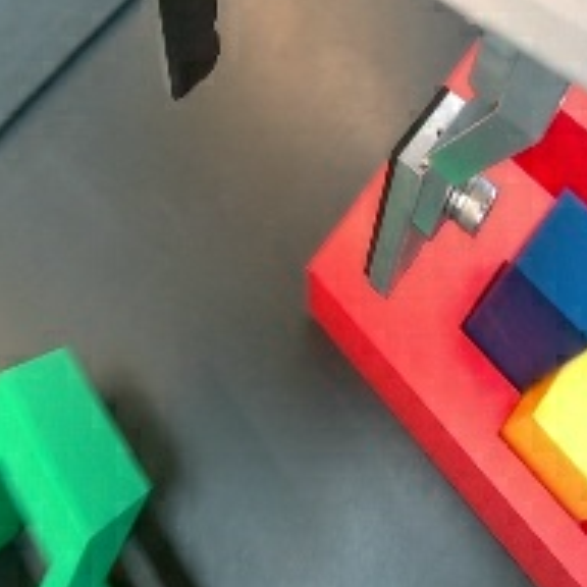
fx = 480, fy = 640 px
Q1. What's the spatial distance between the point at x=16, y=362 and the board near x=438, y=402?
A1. Around 9.2 in.

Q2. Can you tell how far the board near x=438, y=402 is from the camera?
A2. Around 8.3 in.

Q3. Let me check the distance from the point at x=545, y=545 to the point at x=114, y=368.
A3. Around 8.6 in.

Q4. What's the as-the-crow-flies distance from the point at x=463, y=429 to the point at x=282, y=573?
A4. Around 4.1 in.

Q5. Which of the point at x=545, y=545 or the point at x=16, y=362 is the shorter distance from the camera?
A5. The point at x=545, y=545.

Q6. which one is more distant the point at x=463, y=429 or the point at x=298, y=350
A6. The point at x=298, y=350.

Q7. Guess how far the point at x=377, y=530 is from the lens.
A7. Around 9.8 in.

